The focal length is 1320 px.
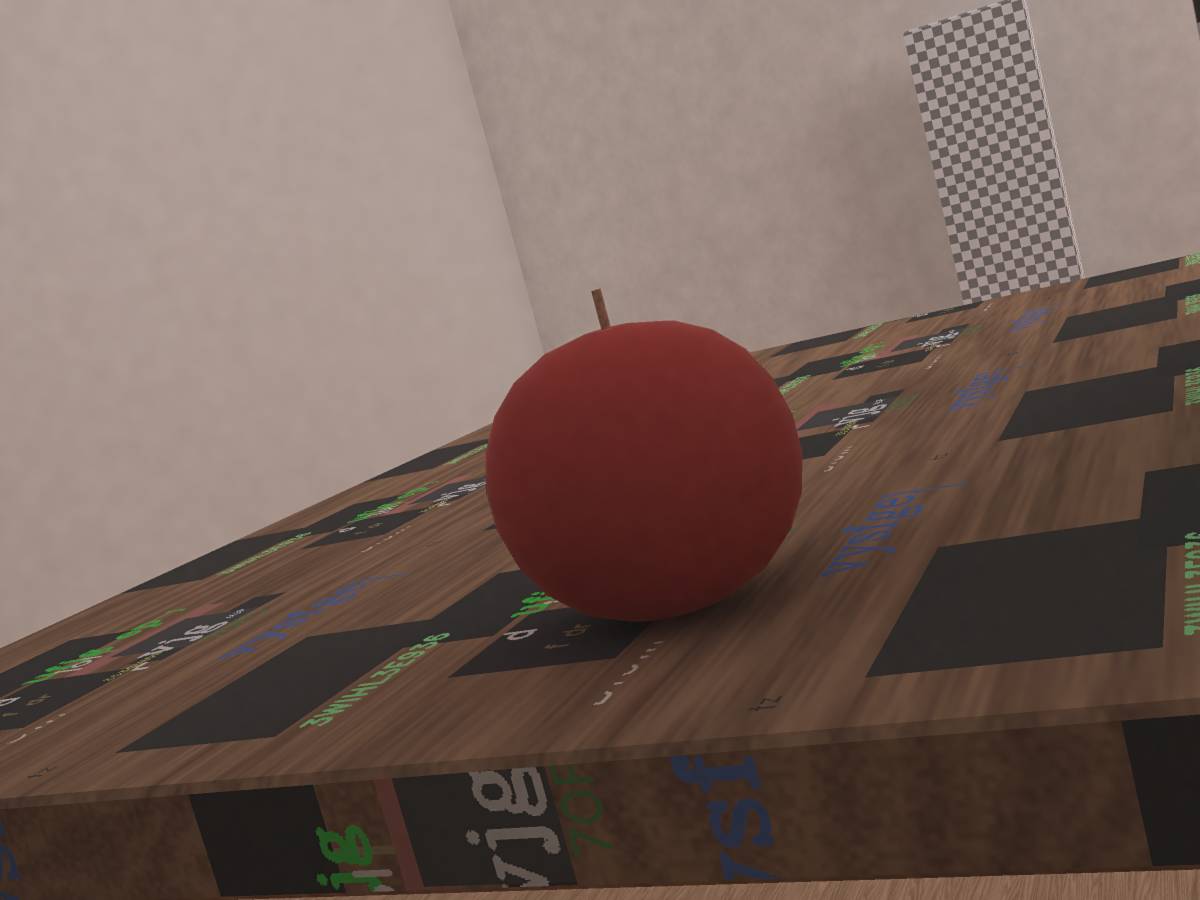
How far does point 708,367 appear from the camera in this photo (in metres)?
0.311

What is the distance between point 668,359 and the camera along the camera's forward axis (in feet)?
1.016

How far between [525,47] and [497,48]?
4.50 inches

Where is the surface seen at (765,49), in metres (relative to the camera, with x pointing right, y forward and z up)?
(0.438, 3.488, 1.061)

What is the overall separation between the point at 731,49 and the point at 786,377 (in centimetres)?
298.7

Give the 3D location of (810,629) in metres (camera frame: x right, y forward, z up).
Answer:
(0.047, 0.297, -0.040)

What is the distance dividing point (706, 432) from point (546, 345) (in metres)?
3.976

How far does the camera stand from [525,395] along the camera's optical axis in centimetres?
31.9

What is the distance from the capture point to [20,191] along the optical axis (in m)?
3.020

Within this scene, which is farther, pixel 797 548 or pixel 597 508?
pixel 797 548

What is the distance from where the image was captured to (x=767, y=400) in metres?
0.317

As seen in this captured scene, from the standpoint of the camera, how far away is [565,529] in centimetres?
30.6

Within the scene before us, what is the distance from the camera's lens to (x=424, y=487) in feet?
2.313

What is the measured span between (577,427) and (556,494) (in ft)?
0.053

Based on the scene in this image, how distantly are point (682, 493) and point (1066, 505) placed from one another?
11.1 cm

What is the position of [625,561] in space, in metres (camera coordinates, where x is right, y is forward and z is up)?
(0.006, 0.305, -0.026)

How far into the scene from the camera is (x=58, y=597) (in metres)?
2.985

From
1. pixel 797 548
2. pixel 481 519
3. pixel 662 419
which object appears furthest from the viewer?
pixel 481 519

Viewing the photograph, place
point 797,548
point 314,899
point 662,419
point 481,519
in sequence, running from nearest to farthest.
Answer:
point 662,419, point 797,548, point 481,519, point 314,899

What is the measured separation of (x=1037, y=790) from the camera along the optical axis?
0.733ft

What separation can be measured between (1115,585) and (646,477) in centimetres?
10.2

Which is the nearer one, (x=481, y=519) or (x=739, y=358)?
(x=739, y=358)
